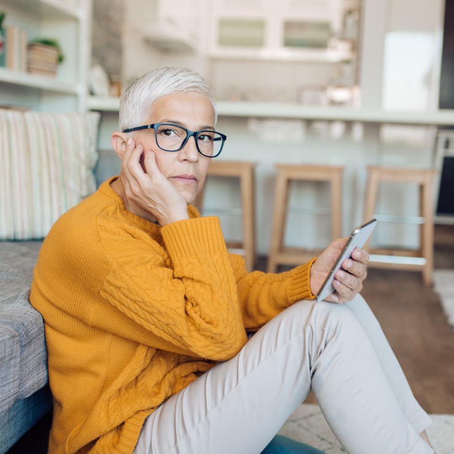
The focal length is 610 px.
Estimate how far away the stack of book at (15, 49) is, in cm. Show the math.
Endpoints: (14, 26), (13, 70)
Physical size ≈ 21.1 cm
Apparent size = √((14 - 13)² + (70 - 26)²) = 44 px
Distance = focal length × physical size / apparent size = 610 × 21.1 / 44 = 292.5 cm
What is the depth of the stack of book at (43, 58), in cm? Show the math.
Endpoints: (43, 44), (43, 75)
Physical size ≈ 16.0 cm
Apparent size = 75 - 44 = 31 px
Distance = focal length × physical size / apparent size = 610 × 16.0 / 31 = 314.8 cm
